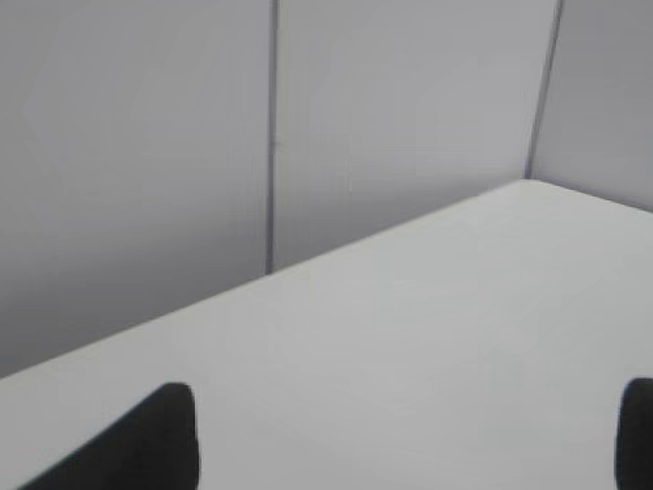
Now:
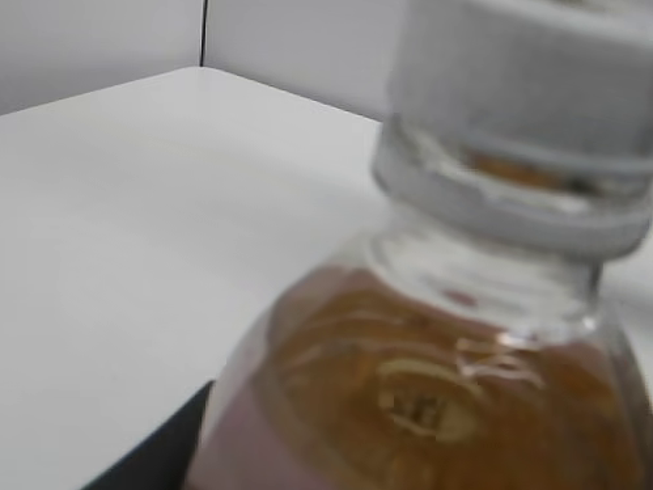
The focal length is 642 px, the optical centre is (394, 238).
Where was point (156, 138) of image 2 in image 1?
[507, 243]
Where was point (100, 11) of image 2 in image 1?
[459, 143]
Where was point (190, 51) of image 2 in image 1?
[518, 167]
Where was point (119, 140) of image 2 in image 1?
[482, 245]
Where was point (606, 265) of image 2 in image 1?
out of view
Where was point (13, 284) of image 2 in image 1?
[442, 353]
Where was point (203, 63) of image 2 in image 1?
[530, 176]
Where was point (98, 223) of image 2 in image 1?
[484, 311]
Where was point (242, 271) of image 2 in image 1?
[598, 356]
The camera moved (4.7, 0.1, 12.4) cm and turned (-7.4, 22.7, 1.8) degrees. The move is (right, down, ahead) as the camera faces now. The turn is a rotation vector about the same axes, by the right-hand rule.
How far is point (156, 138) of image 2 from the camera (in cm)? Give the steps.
Match in image 1: (507, 243)
Lens distortion: small
Corrected for the turn = (507, 243) rotated by (7.4, -22.7, -1.8) degrees = (247, 159)
Disparity in x = 247 - 156 = 91 px
Pixels from centre = 247 - 394 = -147 px
Depth = (focal length × move right - pixels from centre × move ahead) / disparity = (642 × 4.7 - (-147) × 12.4) / 91 = (3017.4 - (-1822.8)) / 91 = 4840.2 / 91 = 53.2 cm
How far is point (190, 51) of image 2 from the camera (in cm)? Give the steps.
Match in image 1: (518, 167)
Lens distortion: small
Corrected for the turn = (518, 167) rotated by (7.4, -22.7, -1.8) degrees = (256, 80)
Disparity in x = 256 - 190 = 66 px
Pixels from centre = 256 - 394 = -138 px
Depth = (focal length × move right - pixels from centre × move ahead) / disparity = (642 × 4.7 - (-138) × 12.4) / 66 = (3017.4 - (-1711.2)) / 66 = 4728.6 / 66 = 71.6 cm
